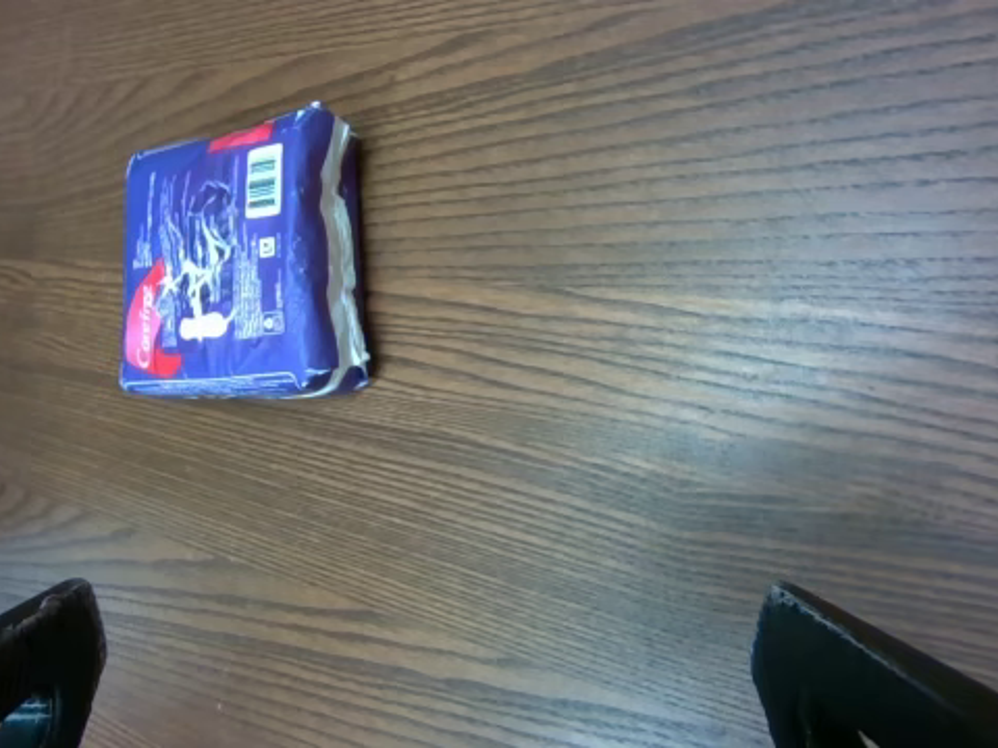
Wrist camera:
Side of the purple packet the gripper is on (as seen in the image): right
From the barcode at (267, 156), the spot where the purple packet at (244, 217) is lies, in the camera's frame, 1.1 centimeters to the left, 2.7 centimeters down and 0.3 centimeters forward.
